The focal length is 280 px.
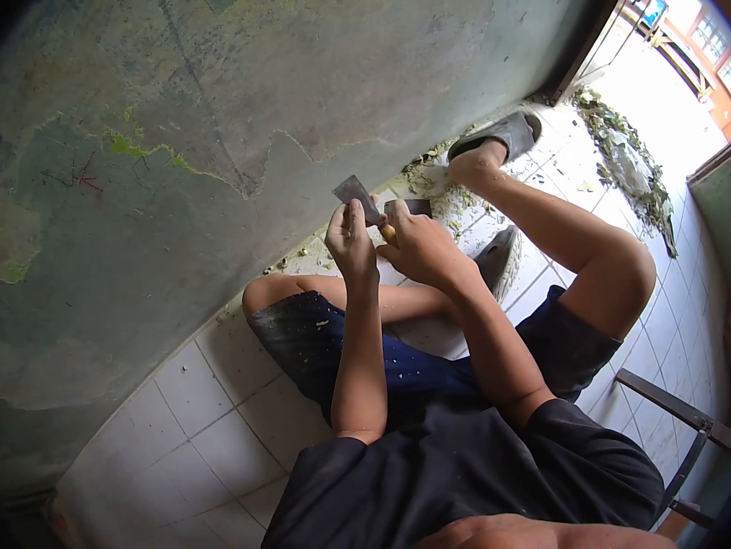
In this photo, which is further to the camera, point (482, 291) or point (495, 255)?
point (495, 255)

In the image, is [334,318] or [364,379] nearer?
[364,379]

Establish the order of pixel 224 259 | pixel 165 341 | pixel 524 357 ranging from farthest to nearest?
pixel 165 341, pixel 224 259, pixel 524 357

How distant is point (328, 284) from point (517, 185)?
1.393ft

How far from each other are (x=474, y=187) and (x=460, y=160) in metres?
0.077

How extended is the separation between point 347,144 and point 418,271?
0.886 feet

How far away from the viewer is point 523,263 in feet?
2.071

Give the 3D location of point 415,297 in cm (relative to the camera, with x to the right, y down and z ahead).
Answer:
(10.5, 4.8, 58.2)

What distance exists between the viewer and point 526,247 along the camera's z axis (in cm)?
63.3

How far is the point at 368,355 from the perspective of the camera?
40.1 centimetres

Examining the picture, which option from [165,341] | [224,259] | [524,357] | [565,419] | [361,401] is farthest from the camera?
[165,341]

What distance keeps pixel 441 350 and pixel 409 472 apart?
361 millimetres

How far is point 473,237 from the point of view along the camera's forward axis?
0.650 m

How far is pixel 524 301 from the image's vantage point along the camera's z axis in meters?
0.618

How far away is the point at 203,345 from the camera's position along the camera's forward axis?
2.046ft

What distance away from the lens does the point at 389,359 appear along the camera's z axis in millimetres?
499

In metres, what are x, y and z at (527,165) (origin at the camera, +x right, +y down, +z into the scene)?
(0.476, -0.323, 0.686)

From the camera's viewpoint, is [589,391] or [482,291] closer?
[482,291]

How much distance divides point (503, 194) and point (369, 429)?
19.50 inches

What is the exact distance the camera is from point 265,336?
0.484 meters

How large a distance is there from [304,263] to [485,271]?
40.8 centimetres

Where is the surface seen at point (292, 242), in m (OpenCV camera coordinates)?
(-0.168, -0.073, 0.631)

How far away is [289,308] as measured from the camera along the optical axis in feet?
1.592
